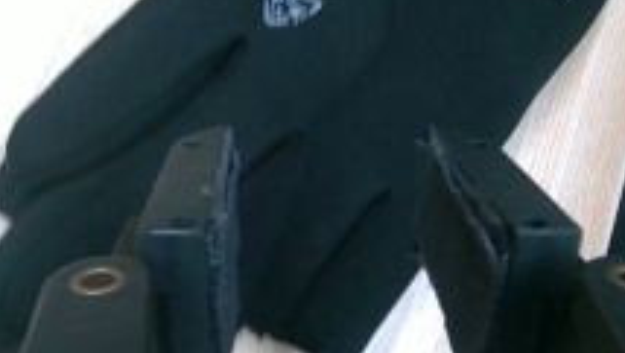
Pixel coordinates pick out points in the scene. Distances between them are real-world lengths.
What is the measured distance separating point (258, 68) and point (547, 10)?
94 mm

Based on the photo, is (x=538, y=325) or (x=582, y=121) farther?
(x=582, y=121)

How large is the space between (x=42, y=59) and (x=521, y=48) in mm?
140

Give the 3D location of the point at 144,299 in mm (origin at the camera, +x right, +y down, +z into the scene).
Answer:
(-19, 14, 71)

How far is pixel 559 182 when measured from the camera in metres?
0.202

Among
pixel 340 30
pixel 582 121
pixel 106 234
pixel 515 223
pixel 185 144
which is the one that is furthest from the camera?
pixel 582 121

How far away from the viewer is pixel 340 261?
164 mm

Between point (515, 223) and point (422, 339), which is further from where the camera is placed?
point (422, 339)

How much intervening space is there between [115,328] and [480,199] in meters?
0.051

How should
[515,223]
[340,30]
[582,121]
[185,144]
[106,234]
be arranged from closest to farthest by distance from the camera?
[515,223], [185,144], [106,234], [340,30], [582,121]

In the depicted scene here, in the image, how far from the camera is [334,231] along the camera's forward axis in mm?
165

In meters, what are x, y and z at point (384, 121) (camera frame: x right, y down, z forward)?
(0.019, -0.015, 0.175)

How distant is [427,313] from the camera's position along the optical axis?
0.179m

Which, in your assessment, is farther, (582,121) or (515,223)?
(582,121)

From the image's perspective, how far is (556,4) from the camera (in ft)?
0.649

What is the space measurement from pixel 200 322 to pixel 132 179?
0.081 m

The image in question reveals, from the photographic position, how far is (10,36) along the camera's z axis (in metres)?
0.168

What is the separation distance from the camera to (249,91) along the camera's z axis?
166mm

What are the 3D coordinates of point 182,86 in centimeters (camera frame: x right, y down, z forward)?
(-3.4, -2.3, 16.2)

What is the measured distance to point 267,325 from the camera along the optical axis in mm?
158

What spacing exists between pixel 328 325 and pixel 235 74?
0.228ft

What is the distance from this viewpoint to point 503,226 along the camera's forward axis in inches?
3.22

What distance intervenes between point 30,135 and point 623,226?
212 millimetres
